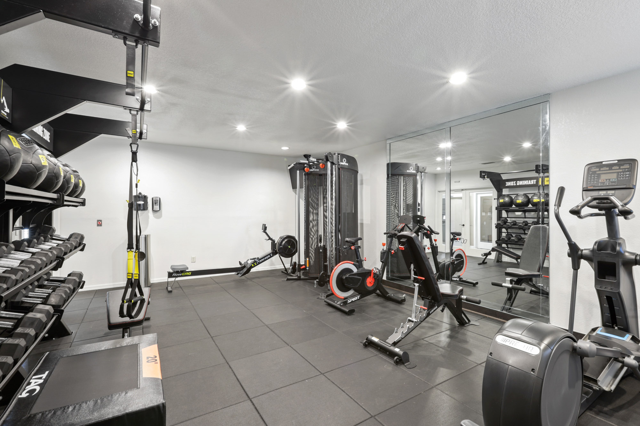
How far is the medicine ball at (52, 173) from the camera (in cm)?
232.4
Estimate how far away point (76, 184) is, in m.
3.25
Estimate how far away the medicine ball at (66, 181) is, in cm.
282.8
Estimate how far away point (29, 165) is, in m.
1.85
